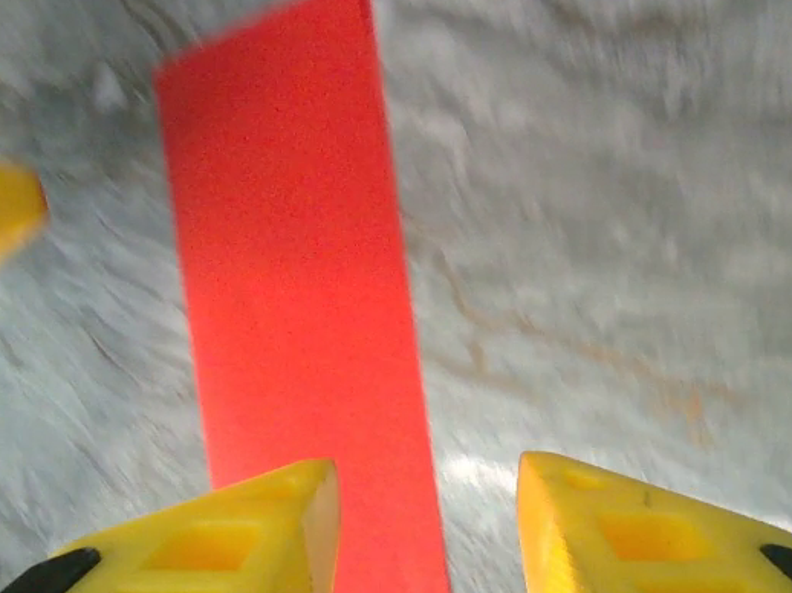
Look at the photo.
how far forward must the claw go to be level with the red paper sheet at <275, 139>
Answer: 119 millimeters.
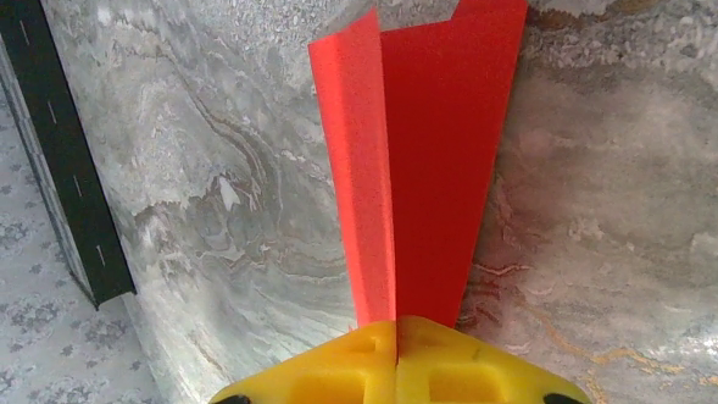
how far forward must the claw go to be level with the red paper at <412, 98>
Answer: 39 millimeters.
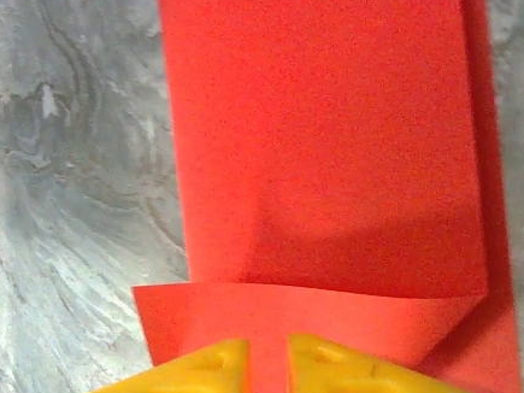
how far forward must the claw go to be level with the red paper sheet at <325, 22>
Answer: 40 millimeters.
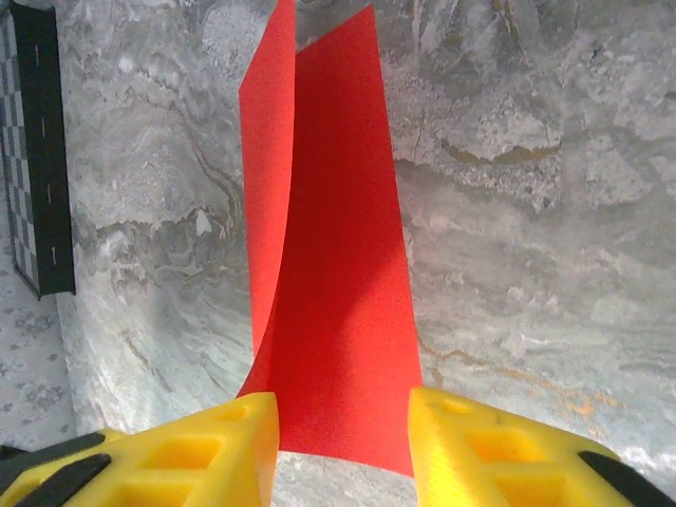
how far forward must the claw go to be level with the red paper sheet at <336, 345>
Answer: 85 millimeters.
